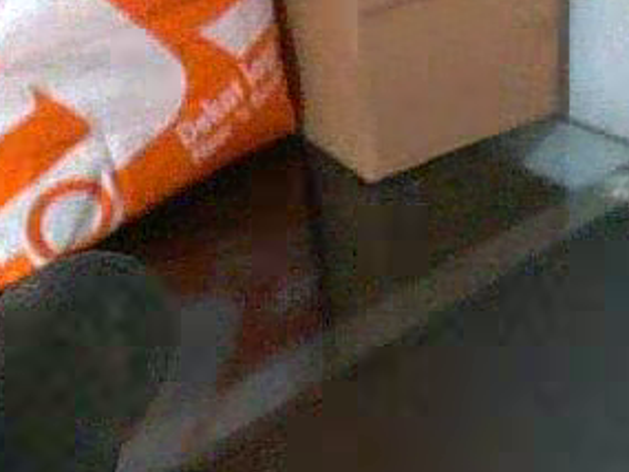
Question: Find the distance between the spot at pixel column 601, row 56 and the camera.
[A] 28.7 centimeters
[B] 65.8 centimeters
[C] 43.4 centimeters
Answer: B

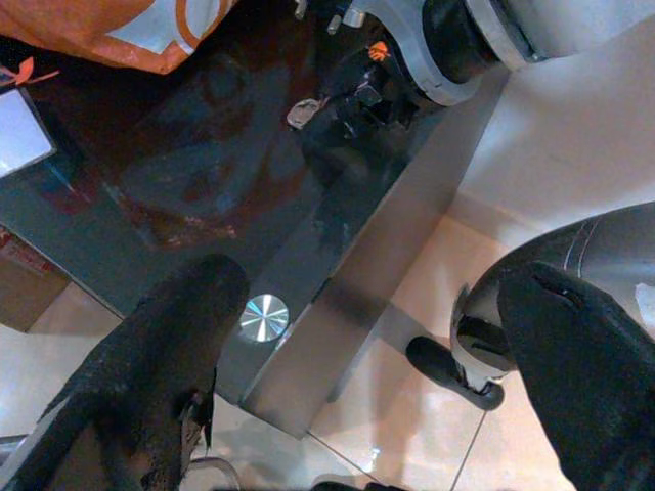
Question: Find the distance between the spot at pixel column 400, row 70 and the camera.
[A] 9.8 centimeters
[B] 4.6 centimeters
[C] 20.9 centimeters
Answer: C

